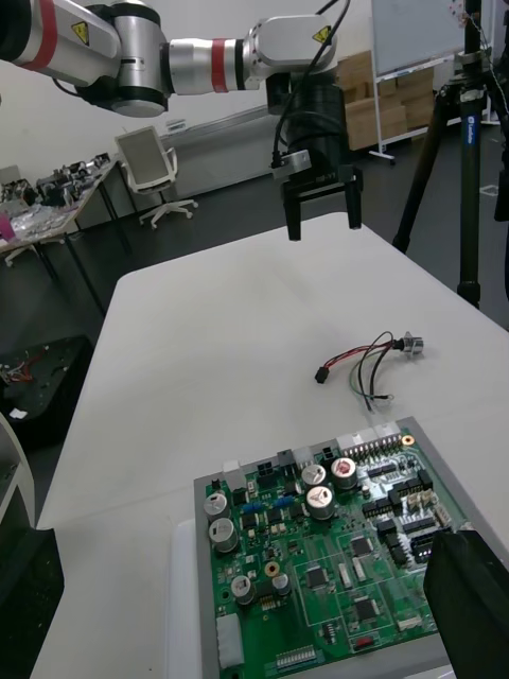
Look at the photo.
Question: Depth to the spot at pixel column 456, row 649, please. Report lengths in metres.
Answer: Around 0.09 m

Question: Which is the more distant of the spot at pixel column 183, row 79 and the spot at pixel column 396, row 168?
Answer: The spot at pixel column 396, row 168

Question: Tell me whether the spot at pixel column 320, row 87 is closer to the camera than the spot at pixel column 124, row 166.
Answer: Yes

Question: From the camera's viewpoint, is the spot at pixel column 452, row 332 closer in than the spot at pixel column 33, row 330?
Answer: Yes

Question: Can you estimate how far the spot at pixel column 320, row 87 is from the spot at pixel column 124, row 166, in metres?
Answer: Around 4.04 m

